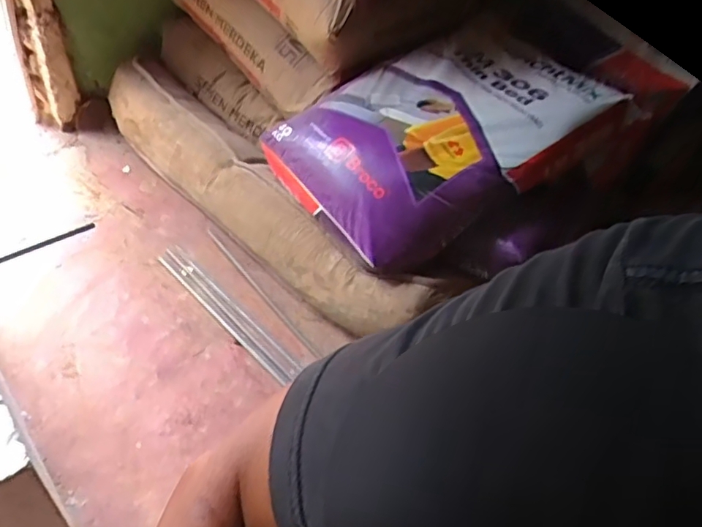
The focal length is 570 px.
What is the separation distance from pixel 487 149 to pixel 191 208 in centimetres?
58.0

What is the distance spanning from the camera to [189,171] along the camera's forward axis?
3.571 ft

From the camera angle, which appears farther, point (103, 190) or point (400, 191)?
point (103, 190)

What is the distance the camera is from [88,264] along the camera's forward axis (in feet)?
3.273

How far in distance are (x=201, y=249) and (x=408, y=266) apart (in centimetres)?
40.0

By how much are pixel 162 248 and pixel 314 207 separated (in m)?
0.318

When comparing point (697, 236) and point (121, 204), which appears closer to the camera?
point (697, 236)

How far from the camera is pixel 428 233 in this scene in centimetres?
87.4

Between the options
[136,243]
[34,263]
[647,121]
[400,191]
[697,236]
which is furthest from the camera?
[647,121]

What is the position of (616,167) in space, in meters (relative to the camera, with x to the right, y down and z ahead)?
(0.524, -0.189, 1.126)

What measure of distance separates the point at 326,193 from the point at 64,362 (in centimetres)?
46.9

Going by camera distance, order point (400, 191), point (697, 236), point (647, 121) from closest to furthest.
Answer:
point (697, 236), point (400, 191), point (647, 121)

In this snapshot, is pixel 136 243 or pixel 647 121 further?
pixel 647 121

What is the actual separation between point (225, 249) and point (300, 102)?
34.3cm

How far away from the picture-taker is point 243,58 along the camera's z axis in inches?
47.33

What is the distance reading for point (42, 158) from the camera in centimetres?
123.2

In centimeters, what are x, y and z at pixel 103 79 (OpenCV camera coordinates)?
(-55.9, -41.6, 128.8)

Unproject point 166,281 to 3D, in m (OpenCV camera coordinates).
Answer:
(-0.322, 0.031, 0.994)

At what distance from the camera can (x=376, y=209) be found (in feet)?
2.788

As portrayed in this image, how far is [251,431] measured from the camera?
2.760 feet

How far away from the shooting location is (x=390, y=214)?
84.9 centimetres

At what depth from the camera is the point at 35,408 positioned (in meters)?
0.783

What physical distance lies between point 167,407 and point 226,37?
0.792 m
